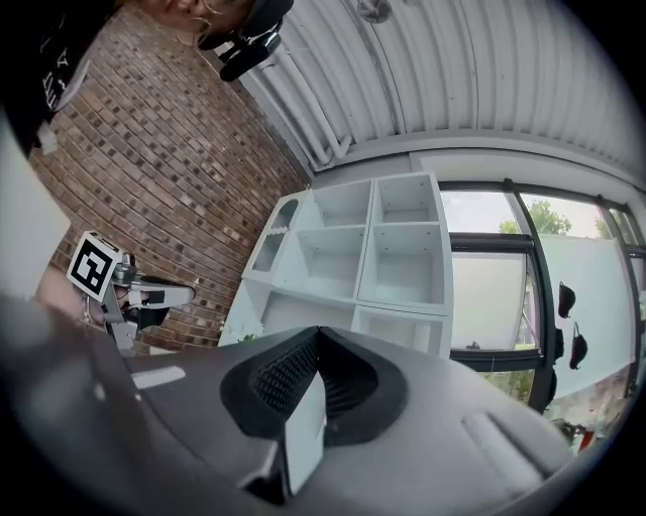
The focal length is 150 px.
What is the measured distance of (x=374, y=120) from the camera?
1.097 m

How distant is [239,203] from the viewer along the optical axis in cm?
91.7

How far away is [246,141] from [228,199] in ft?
1.541

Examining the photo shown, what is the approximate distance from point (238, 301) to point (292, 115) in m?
1.452

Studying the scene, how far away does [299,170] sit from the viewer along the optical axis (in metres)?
1.403

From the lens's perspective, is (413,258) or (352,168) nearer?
(413,258)

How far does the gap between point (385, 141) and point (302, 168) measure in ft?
2.806

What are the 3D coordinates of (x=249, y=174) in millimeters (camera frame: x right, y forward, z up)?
(-506, 957, 561)

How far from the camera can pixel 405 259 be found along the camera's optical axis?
0.685 m

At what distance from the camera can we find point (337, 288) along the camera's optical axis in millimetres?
793

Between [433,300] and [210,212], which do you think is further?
[210,212]

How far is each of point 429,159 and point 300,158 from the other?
1.214m

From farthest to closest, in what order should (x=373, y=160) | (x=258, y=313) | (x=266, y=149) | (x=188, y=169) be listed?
1. (x=373, y=160)
2. (x=266, y=149)
3. (x=258, y=313)
4. (x=188, y=169)

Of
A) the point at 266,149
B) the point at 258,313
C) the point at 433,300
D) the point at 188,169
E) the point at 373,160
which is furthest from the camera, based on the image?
the point at 373,160

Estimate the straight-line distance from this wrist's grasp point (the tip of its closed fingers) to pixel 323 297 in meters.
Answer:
0.463

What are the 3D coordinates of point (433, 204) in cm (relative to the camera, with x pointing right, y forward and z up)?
(47.8, 54.9, 21.2)

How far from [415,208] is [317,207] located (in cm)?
59.8

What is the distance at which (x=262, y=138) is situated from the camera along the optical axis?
1.004 meters

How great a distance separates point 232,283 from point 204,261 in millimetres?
234

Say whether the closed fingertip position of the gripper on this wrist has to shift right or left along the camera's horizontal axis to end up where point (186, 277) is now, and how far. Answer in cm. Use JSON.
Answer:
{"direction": "left", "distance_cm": 71.3}

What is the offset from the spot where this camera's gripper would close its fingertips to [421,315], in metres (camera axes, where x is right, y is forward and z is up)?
(0.288, 0.260, -0.122)

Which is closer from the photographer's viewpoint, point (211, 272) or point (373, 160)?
point (211, 272)

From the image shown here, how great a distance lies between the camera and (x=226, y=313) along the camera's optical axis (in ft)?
2.791

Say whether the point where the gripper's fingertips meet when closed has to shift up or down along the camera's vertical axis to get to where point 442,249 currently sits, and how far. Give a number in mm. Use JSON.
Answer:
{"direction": "up", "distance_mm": 67}

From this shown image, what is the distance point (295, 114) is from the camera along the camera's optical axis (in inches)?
36.33

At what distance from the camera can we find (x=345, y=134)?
1.333 metres

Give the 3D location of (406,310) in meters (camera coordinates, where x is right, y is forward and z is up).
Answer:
(0.245, 0.391, -0.165)
